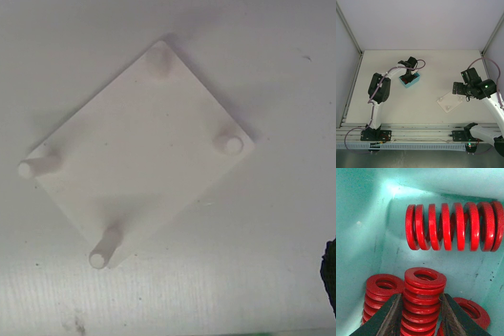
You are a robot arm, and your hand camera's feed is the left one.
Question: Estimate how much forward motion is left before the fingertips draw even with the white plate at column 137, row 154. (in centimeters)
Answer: About 19.7 centimeters

